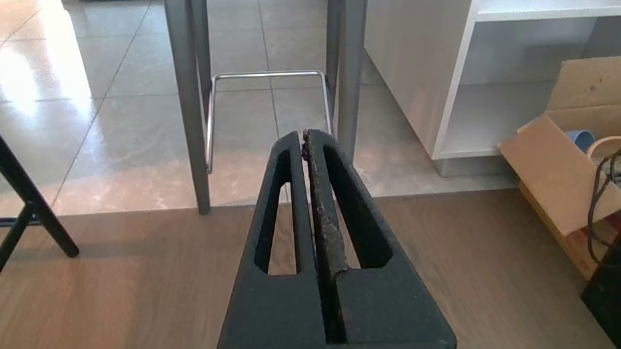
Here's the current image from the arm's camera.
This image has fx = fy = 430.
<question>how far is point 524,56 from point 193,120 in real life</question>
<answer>Just about 100 cm.</answer>
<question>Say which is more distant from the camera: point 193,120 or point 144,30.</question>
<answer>The farther one is point 144,30.</answer>
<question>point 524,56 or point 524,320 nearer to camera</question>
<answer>That would be point 524,320.</answer>
